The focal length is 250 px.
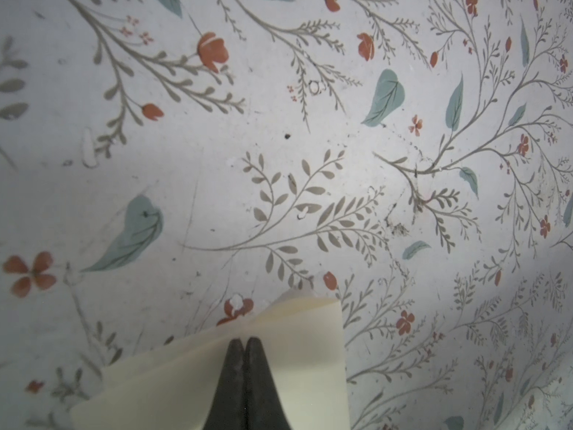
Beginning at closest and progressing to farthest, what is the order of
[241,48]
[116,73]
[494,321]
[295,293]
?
[116,73] < [241,48] < [295,293] < [494,321]

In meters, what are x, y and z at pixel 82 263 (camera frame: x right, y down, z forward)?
(-0.063, 0.014, 0.067)

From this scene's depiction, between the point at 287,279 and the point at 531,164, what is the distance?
0.754ft

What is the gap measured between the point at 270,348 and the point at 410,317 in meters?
0.093

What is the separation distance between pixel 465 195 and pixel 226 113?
165mm

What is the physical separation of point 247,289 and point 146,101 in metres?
0.074

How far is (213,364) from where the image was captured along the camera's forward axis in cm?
9.2

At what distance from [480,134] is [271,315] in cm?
17.8

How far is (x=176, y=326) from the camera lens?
84 millimetres

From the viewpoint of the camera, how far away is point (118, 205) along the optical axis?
0.236 feet

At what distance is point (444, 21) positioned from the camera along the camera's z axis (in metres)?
0.157

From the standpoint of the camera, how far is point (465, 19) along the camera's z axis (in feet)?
0.550

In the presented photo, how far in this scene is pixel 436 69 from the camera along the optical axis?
0.156 meters

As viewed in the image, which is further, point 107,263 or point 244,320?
point 244,320

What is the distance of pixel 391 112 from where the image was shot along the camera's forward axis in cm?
13.8

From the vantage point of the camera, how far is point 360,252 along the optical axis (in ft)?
0.434

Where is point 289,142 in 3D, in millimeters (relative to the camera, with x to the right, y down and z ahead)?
(0, -29, 106)

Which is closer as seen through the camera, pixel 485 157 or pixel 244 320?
pixel 244 320

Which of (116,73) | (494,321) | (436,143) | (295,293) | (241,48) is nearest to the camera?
(116,73)

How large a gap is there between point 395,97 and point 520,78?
0.135 meters

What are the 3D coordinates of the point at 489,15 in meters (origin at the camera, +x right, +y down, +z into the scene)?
(0.127, -0.119, 0.181)

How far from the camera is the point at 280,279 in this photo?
0.107 m

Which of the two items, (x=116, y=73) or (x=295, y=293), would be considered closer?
(x=116, y=73)
